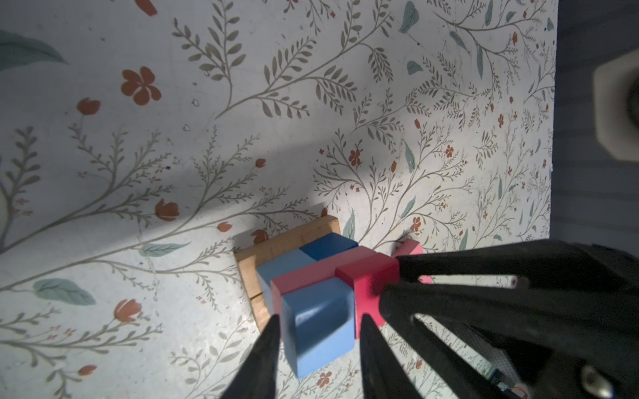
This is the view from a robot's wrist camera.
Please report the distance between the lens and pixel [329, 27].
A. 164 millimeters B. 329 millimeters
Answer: A. 164 millimeters
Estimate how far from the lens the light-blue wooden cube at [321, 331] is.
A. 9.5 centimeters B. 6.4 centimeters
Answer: A. 9.5 centimeters
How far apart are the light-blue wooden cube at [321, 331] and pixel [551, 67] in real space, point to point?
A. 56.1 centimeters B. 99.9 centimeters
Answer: A. 56.1 centimeters
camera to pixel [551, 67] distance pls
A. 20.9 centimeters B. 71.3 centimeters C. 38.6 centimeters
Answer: C. 38.6 centimeters
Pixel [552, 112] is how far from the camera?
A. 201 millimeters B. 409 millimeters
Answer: B. 409 millimeters
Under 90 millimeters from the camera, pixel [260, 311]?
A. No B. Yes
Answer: A. No
